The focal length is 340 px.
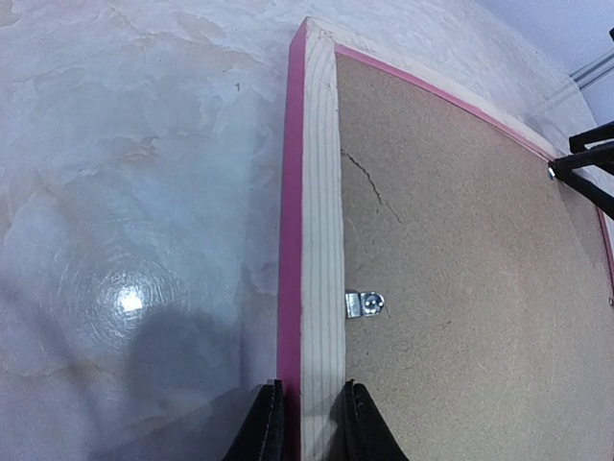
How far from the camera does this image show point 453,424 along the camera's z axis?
0.116 metres

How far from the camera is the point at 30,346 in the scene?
0.238ft

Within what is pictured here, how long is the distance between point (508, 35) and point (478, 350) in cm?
40.7

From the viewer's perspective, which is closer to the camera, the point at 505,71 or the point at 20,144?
the point at 20,144

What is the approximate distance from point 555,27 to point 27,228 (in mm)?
652

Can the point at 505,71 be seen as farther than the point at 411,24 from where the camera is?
Yes

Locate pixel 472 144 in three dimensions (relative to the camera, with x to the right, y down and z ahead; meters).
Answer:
(0.093, -0.049, 0.172)

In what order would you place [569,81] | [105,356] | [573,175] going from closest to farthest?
[105,356] → [573,175] → [569,81]

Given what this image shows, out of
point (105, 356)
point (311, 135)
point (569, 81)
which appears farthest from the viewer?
point (569, 81)

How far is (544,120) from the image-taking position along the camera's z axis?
0.277 meters

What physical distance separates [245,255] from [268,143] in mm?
45

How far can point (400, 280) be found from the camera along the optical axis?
12.4cm

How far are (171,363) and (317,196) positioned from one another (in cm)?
6.9

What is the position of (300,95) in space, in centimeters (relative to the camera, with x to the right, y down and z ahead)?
(-0.3, -5.3, 12.5)

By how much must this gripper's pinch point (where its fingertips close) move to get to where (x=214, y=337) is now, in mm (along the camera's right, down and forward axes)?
(-30, -18, 4)

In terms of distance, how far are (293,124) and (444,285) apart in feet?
0.294

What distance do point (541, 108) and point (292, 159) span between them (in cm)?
32.2

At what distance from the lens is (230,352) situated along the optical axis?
9.9cm

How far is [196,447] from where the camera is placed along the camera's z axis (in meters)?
0.085

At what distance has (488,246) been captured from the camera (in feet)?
0.501

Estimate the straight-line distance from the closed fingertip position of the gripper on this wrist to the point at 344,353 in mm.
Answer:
17

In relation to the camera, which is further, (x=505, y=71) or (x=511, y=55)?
(x=511, y=55)

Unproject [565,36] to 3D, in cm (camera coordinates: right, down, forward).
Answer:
(43.5, -32.7, 38.8)

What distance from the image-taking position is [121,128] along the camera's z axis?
0.104 m

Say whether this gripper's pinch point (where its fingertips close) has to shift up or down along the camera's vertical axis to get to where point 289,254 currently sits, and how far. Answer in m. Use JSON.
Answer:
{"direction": "up", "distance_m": 0.043}

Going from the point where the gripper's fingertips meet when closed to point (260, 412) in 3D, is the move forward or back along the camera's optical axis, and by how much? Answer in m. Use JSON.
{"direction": "back", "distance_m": 0.018}

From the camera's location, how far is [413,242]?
0.132 metres
